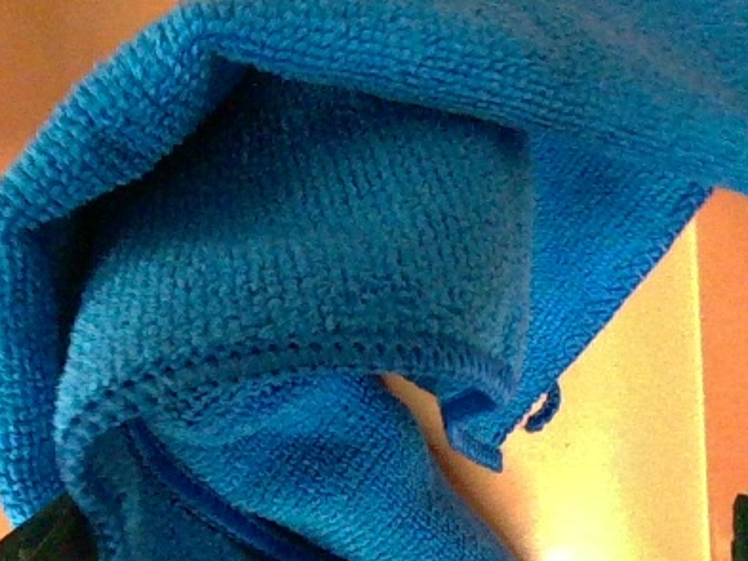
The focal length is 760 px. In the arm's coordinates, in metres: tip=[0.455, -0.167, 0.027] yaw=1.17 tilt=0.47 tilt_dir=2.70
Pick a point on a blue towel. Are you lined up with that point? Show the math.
Blue towel: at (362, 310)
Going straight down, the gripper lands at: (370, 427)
Gap right in the image ≈ -0.007 m
Gap up in the image ≈ 0.026 m
Image right, in the arm's axes = (cos(yaw), sin(yaw)) = (cos(1.17), sin(1.17)) = (0.390, 0.921)
Image up, in the arm's axes = (-sin(yaw), cos(yaw)) = (-0.921, 0.390)
Move = gap right × image right + gap up × image up = -0.007 × (0.390, 0.921) + 0.026 × (-0.921, 0.390) = (-0.027, 0.004) m
New position = tip + move = (0.455, -0.167) + (-0.027, 0.004) = (0.428, -0.163) m
Distance to move = √((-0.027)² + 0.004²) = 0.027 m
Lined up (within 0.02 m)? 0.027 ≥ 0.02, so no
